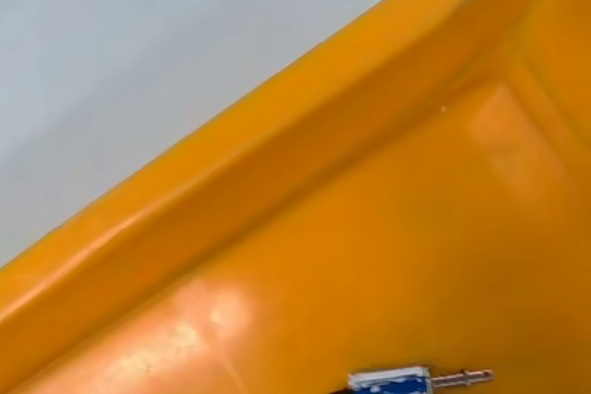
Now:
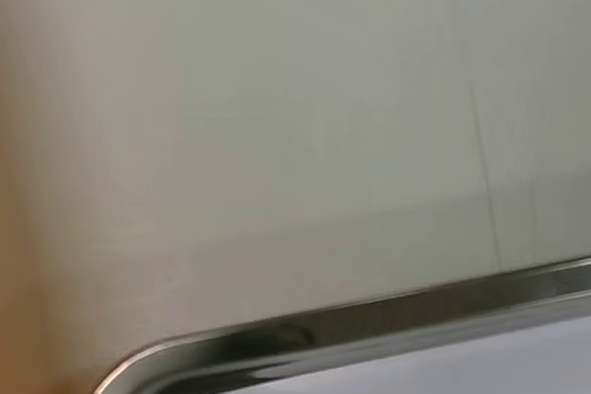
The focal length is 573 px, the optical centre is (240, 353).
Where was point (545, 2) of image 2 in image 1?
out of view
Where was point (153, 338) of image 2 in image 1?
out of view
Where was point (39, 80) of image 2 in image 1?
out of view
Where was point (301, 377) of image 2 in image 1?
out of view
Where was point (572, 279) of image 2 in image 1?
out of view
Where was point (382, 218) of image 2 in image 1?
out of view
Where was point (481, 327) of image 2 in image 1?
out of view
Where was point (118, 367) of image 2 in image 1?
out of view
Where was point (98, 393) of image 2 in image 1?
out of view
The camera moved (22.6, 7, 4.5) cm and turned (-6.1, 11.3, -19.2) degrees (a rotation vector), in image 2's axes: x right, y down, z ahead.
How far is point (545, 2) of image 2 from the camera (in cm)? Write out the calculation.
Same point in image 1: out of view, so can't triangulate
Depth: about 19.6 cm
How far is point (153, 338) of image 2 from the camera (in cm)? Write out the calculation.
Same point in image 1: out of view, so can't triangulate
Depth: about 20.3 cm
